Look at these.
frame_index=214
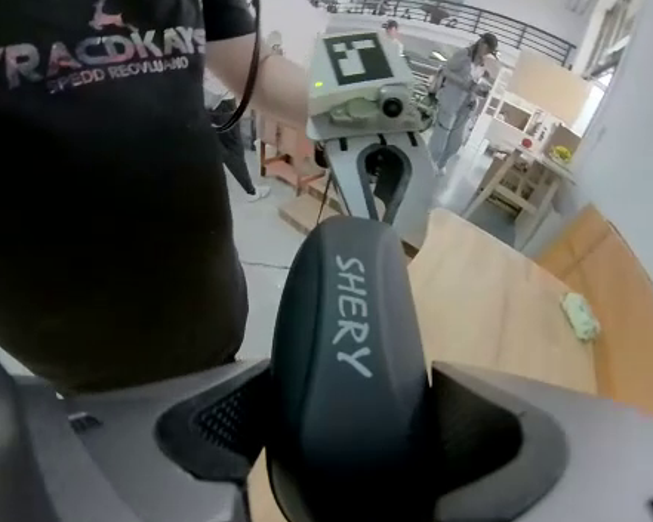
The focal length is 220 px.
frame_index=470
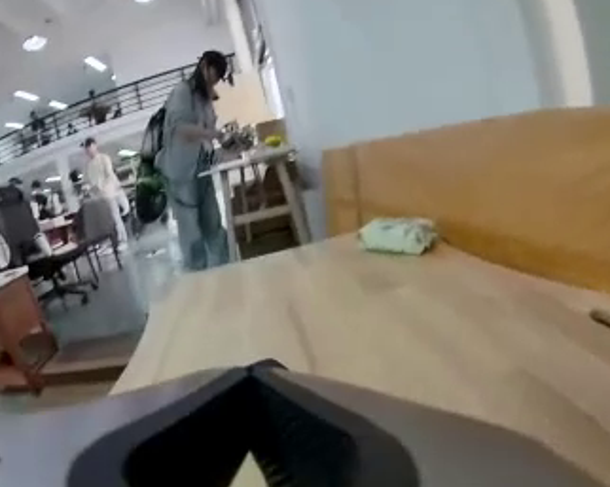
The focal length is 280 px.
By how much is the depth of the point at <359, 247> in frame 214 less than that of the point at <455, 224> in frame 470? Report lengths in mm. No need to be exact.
547 mm
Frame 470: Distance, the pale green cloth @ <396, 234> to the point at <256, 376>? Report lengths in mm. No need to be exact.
about 609 mm
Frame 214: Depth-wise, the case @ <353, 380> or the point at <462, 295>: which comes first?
the case @ <353, 380>
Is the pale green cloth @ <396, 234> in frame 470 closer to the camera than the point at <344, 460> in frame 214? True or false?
false
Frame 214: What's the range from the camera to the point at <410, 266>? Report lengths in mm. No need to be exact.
about 572 mm
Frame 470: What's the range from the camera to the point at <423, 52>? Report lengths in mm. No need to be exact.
about 646 mm
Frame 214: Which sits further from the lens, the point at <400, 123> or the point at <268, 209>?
the point at <268, 209>
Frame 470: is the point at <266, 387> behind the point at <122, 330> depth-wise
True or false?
false
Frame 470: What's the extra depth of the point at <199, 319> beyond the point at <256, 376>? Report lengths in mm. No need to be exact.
about 445 mm
